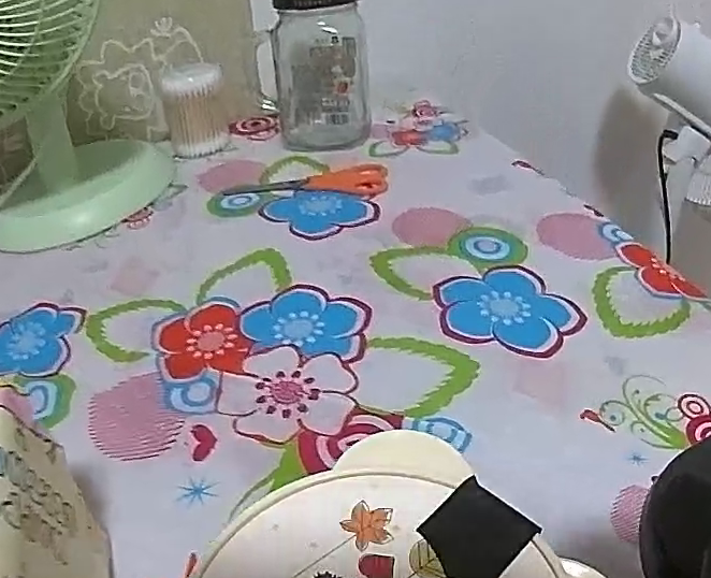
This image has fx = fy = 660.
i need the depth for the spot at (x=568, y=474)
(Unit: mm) about 262 mm
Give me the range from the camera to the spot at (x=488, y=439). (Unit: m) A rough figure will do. about 0.28 m
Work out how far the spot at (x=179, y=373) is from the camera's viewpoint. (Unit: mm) about 336 mm
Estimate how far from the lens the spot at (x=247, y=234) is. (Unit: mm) about 451 mm
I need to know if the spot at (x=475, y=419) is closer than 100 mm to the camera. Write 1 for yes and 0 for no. 0
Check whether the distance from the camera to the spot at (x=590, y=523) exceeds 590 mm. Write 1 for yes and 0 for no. 0
